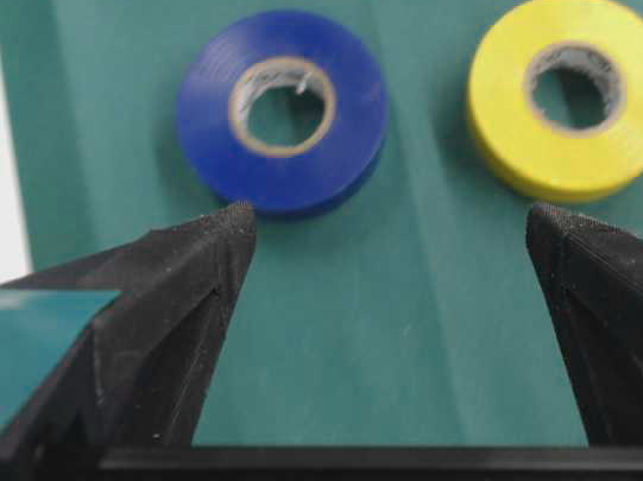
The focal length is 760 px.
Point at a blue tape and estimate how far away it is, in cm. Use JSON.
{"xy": [294, 184], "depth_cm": 25.9}
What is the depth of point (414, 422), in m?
0.25
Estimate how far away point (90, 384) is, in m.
0.09
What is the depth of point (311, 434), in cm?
25.3
